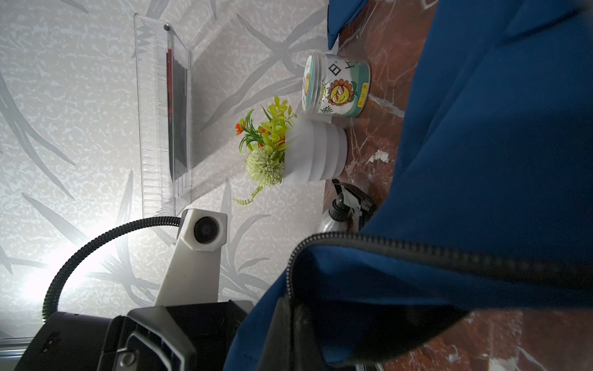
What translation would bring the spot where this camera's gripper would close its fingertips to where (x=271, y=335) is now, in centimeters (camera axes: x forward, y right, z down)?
(-2.4, -0.5, -0.4)

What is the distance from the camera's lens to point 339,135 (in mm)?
375

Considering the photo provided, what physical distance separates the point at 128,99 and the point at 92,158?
15.9 cm

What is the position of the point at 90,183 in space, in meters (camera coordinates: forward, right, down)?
(0.507, -0.481, -0.009)

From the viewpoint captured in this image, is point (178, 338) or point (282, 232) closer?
point (178, 338)

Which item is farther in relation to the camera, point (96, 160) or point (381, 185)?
point (96, 160)

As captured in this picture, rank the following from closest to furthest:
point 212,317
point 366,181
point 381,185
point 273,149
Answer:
point 212,317
point 381,185
point 366,181
point 273,149

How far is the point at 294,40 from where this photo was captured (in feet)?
1.622

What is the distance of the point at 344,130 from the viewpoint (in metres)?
0.390

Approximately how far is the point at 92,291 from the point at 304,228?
0.601 metres

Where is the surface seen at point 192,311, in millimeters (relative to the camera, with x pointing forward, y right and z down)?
(153, -71, 85)

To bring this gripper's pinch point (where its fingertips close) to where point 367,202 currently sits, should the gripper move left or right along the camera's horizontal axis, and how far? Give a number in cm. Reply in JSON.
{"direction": "right", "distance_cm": 10.4}

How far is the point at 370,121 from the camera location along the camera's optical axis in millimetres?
302

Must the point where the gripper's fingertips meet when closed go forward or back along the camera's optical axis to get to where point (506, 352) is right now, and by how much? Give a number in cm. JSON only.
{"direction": "forward", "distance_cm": 3.6}

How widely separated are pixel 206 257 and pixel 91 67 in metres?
0.547

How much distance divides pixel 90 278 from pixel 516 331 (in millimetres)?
810

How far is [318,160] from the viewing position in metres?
0.360

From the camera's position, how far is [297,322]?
0.076 metres

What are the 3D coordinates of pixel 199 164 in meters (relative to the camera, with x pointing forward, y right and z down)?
(0.531, -0.228, -0.055)

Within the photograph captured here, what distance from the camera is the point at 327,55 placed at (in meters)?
0.305

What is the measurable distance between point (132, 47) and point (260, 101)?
0.964ft

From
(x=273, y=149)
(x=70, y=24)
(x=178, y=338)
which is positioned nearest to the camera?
(x=178, y=338)

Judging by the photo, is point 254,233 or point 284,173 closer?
point 284,173

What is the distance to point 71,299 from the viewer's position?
56.4cm

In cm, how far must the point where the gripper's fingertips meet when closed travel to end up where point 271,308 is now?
0.7

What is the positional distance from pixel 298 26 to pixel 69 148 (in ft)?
1.953

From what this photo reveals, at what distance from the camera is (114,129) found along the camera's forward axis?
0.488 meters
